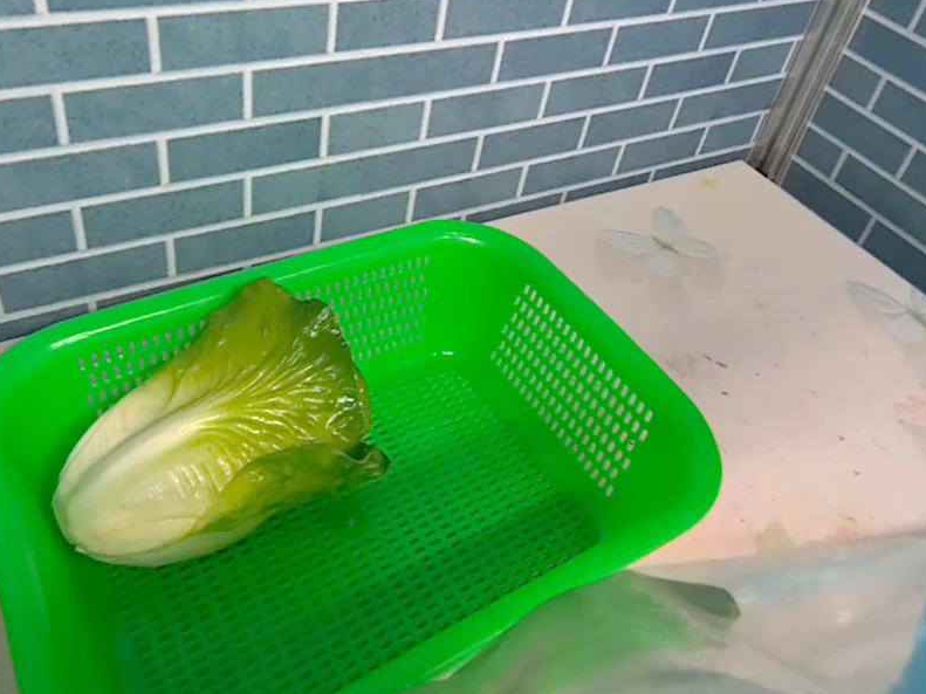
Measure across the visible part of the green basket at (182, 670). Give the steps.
Physical span ~ 35.5 cm
Edges: (11, 644), (583, 295)
Span in pixels = sqrt((583 - 11)**2 + (644 - 295)**2) = 670 px
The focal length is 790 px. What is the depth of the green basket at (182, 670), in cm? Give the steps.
Depth = focal length * physical span / span in pixels = 790 * 35.5 / 670 = 41.9 cm
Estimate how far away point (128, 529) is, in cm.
41.2
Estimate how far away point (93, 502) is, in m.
0.41
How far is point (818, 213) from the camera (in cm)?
89.8
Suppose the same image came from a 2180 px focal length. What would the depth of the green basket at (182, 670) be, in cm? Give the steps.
Depth = focal length * physical span / span in pixels = 2180 * 35.5 / 670 = 115.5 cm
